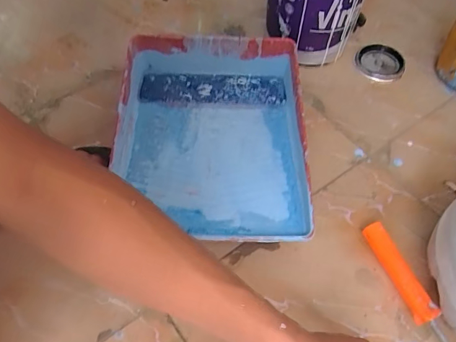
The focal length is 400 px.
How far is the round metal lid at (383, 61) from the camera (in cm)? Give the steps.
Opposite edges: (355, 63), (405, 63)
True size ≈ 10.0 cm
Size in pixels = 405 − 355 = 50 px
Distance from the camera = focal length × true size ÷ size in pixels = 400 × 10.0 ÷ 50 = 80.0 cm
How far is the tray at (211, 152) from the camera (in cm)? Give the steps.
Opposite edges: (211, 37), (211, 241)
True size ≈ 31.9 cm
Size in pixels = 241 − 37 = 204 px
Distance from the camera = focal length × true size ÷ size in pixels = 400 × 31.9 ÷ 204 = 62.5 cm
